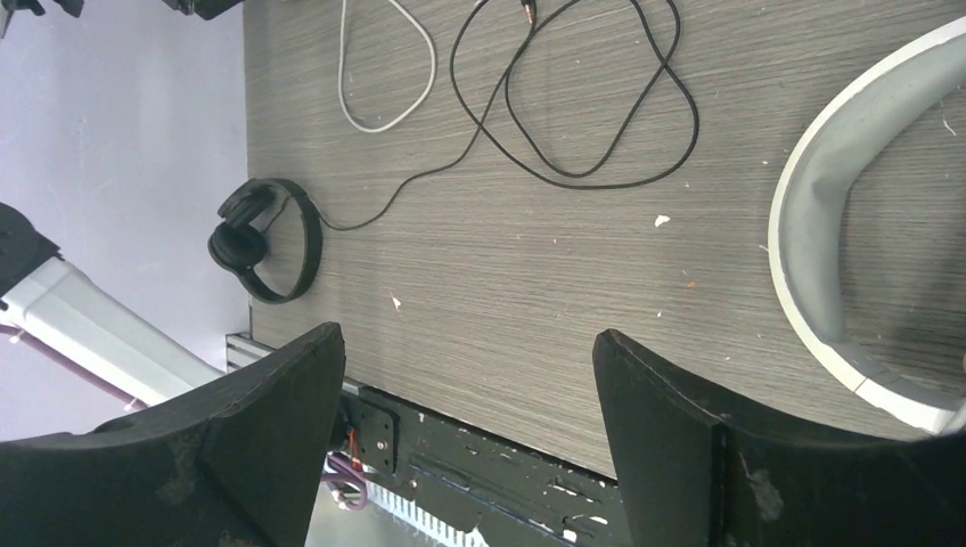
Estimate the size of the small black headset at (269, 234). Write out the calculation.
Real size: about 14.7 cm
Edge pixels: (229, 197), (314, 276)
Apparent size = sqrt((314 - 229)^2 + (276 - 197)^2) = 116 px
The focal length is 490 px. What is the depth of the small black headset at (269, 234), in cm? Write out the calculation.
Depth = focal length * real size / apparent size = 490 * 14.7 / 116 = 62.1 cm
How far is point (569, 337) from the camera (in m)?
0.379
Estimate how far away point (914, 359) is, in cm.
25.0
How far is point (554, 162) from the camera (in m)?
0.375
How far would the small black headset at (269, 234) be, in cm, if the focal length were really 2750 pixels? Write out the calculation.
Depth = focal length * real size / apparent size = 2750 * 14.7 / 116 = 348.5 cm
